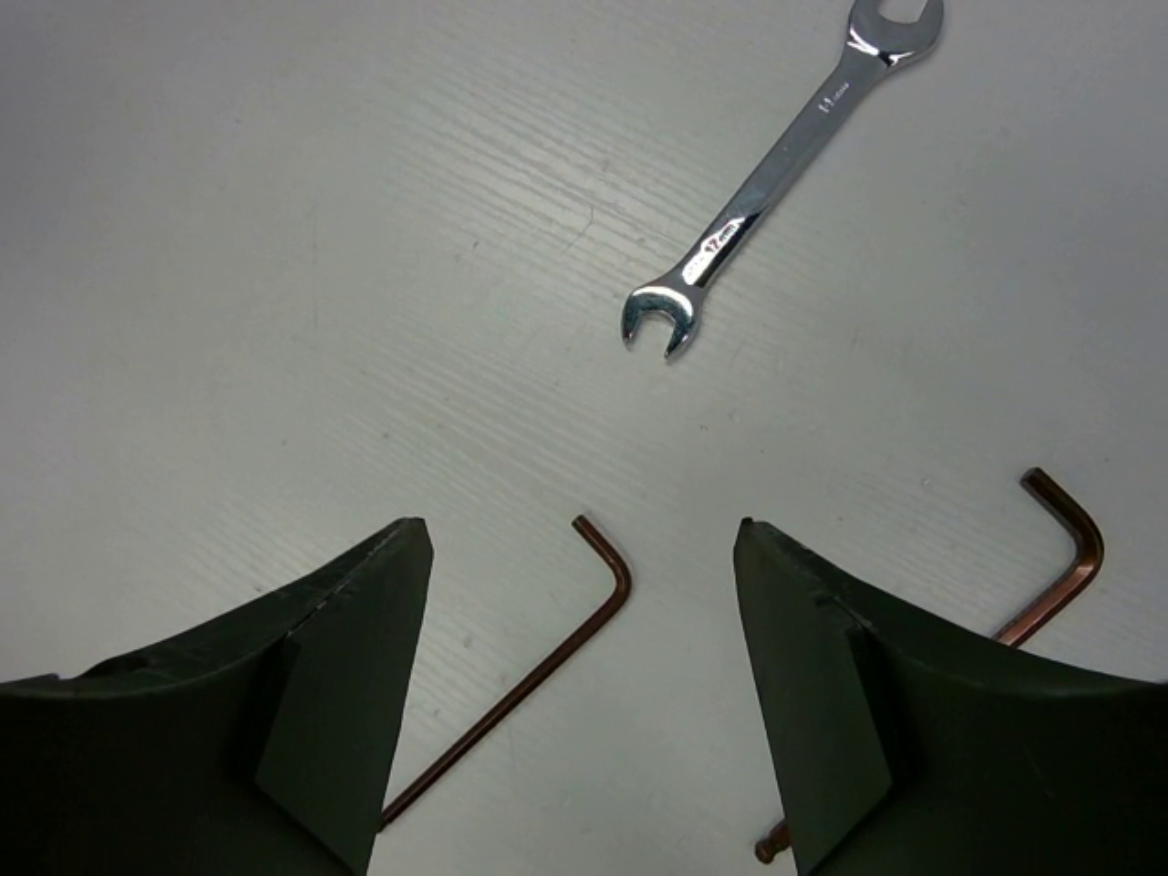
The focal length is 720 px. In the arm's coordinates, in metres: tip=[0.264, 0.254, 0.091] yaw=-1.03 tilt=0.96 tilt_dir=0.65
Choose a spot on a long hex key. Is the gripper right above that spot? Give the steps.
Long hex key: pixel (581, 524)
Going straight down, the gripper lands at: (623, 523)
Offset right in the image ≈ -0.014 m
Offset up in the image ≈ 0.000 m
Image right, in the arm's axes = (cos(yaw), sin(yaw)) = (cos(-1.03), sin(-1.03)) = (0.515, -0.857)
Image up, in the arm's axes = (-sin(yaw), cos(yaw)) = (0.857, 0.515)
Move = offset right × image right + offset up × image up = -0.014 × (0.515, -0.857) + 0.000 × (0.857, 0.515) = (-0.007, 0.012) m
Goal = tip + move = (0.264, 0.254) + (-0.007, 0.012) = (0.257, 0.266) m
Distance to move = √((-0.007)² + 0.012²) = 0.014 m
Lined up (within 0.02 m)? 0.014 < 0.02, so yes
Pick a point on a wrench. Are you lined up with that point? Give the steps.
Wrench: pixel (882, 46)
Going straight down, the gripper lands at: (623, 523)
Offset right in the image ≈ 0.087 m
Offset up in the image ≈ 0.154 m
Image right, in the arm's axes = (cos(yaw), sin(yaw)) = (cos(-1.03), sin(-1.03)) = (0.515, -0.857)
Image up, in the arm's axes = (-sin(yaw), cos(yaw)) = (0.857, 0.515)
Move = offset right × image right + offset up × image up = 0.087 × (0.515, -0.857) + 0.154 × (0.857, 0.515) = (0.177, 0.005) m
Goal = tip + move = (0.264, 0.254) + (0.177, 0.005) = (0.441, 0.259) m
Distance to move = √(0.177² + 0.005²) = 0.177 m
Lined up (within 0.02 m)? 0.177 ≥ 0.02, so no
